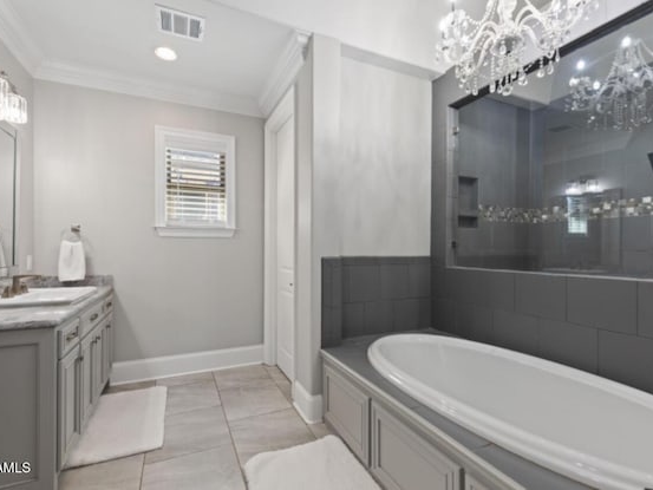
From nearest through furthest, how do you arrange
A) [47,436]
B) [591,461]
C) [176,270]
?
1. [591,461]
2. [47,436]
3. [176,270]

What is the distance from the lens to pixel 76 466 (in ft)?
4.95

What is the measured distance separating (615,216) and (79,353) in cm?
317

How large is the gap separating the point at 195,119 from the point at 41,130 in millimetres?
1174

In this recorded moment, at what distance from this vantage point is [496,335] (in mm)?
2191

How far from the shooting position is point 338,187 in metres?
2.13

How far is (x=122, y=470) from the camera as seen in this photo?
152cm

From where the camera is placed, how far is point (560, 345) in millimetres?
1840

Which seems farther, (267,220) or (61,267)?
(267,220)

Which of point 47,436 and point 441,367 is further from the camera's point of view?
point 441,367

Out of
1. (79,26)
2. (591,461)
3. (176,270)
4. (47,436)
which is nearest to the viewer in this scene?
(591,461)

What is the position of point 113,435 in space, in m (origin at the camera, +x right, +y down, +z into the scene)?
(-1.32, 1.18, 1.77)

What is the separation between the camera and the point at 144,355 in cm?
255

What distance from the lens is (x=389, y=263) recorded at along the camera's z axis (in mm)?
2462

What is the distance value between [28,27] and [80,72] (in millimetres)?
411

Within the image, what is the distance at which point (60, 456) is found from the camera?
4.31 feet

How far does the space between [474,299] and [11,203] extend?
334 cm

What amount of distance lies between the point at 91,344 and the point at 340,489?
1670mm

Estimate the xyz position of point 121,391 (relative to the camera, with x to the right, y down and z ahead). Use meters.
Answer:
(-1.67, 1.19, 2.31)

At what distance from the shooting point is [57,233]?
2.25m

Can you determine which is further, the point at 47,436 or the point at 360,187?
the point at 360,187

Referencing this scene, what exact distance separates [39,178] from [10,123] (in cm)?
45

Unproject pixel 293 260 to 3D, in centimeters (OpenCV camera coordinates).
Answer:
(-29, 13, 249)
